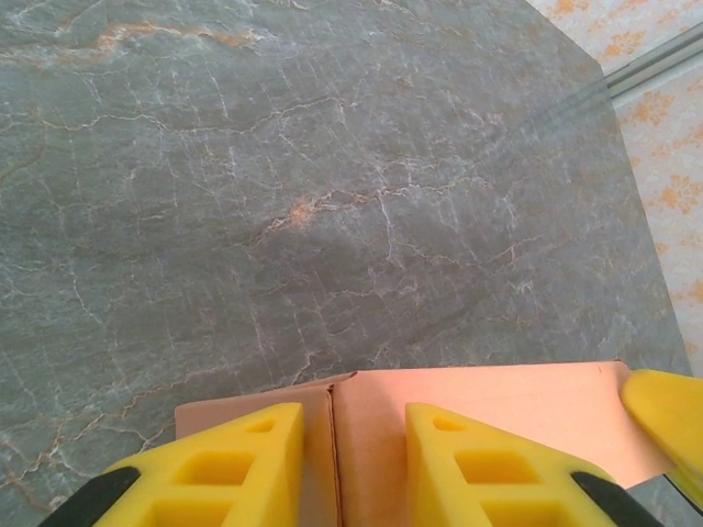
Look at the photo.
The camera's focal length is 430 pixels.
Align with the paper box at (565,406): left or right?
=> Right, no doubt.
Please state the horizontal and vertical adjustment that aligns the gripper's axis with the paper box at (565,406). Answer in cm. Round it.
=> The gripper should go 7 centimeters right and 3 centimeters down.
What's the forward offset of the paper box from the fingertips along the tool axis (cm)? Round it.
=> About 3 centimeters.
